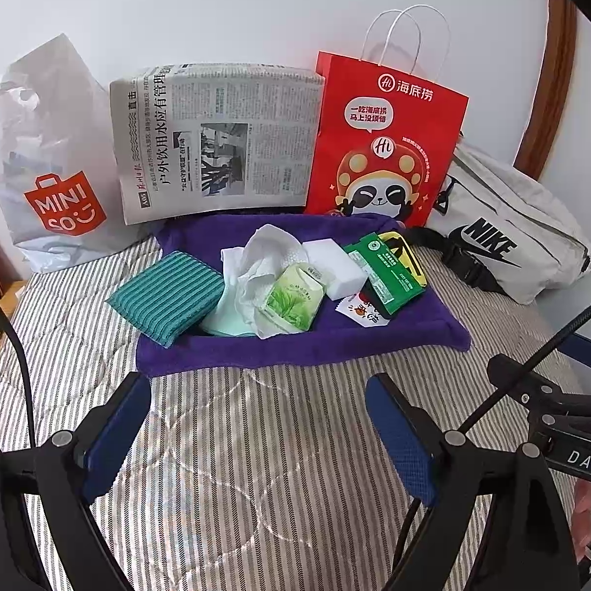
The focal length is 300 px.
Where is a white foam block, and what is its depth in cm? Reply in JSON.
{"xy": [339, 268], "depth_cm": 35.0}
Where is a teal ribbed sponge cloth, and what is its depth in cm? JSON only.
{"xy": [168, 295], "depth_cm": 29.1}
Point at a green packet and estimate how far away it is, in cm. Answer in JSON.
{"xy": [386, 268], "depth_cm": 36.6}
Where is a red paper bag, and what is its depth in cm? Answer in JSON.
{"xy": [386, 141], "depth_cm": 36.4}
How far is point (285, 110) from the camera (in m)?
0.332
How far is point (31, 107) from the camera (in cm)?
18.2
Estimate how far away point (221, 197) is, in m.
0.404
